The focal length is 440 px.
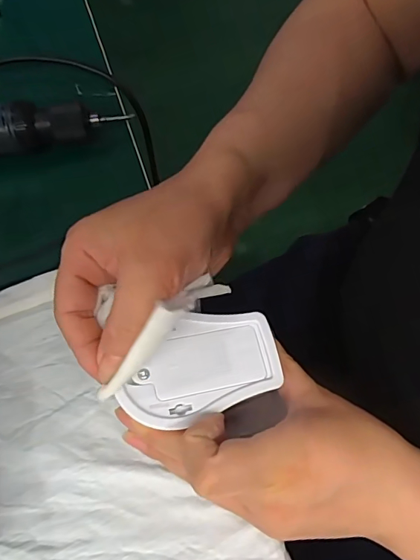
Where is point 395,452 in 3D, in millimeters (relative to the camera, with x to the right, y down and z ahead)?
(94, 88, 217)

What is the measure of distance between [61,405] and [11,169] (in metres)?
0.199

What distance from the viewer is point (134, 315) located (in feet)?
0.686

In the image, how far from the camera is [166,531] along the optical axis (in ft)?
0.781

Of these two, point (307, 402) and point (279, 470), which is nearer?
point (279, 470)

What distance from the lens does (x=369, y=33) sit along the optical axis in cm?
29.4

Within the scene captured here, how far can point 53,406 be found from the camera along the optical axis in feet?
0.897

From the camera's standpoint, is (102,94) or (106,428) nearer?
(106,428)

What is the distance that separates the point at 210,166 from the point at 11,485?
0.697 feet

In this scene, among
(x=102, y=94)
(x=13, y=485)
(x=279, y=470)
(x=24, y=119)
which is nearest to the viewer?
(x=279, y=470)

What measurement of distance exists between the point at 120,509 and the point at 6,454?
0.249ft

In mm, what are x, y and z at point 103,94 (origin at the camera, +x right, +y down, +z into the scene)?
(-100, -173, 423)

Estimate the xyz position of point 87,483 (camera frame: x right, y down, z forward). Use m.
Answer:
(-0.070, 0.117, 0.249)

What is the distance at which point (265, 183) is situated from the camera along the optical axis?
0.259m

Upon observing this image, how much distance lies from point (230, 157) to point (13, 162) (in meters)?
0.210

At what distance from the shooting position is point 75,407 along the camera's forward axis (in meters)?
0.273

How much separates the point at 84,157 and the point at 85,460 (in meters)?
0.242

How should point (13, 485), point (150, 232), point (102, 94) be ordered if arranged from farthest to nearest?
point (102, 94) > point (13, 485) > point (150, 232)

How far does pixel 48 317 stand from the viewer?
30.5 centimetres

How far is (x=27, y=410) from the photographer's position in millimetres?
270

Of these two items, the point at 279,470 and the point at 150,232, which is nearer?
the point at 279,470

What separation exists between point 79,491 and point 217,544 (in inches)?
3.28

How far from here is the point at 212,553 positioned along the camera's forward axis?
0.762 ft
